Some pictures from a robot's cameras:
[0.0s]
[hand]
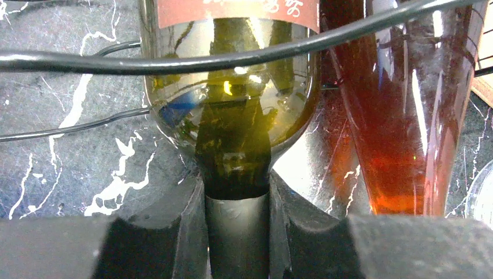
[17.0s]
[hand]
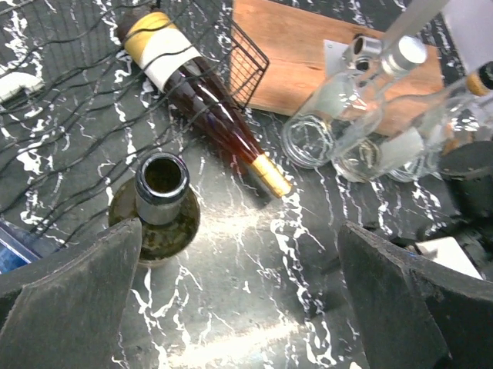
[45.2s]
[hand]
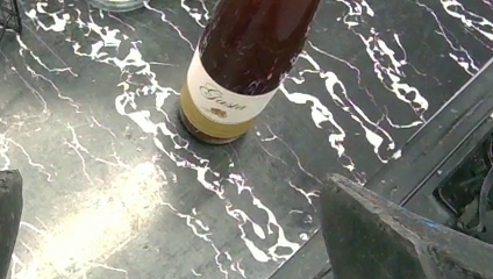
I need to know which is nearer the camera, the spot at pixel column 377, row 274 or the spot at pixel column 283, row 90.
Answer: The spot at pixel column 377, row 274
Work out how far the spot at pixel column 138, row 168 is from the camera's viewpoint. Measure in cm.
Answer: 45.0 cm
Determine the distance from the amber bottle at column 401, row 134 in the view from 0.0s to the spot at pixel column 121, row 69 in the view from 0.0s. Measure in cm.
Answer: 11.8 cm
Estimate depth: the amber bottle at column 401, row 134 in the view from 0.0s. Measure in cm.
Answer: 11.6 cm
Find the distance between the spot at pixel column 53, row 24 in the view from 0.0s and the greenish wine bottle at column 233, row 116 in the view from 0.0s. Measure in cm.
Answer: 13.5 cm
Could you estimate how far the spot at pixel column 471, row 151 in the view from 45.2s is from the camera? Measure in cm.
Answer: 56.8 cm
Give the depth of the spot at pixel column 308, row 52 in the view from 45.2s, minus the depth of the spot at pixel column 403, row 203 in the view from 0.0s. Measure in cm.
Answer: 43.7 cm
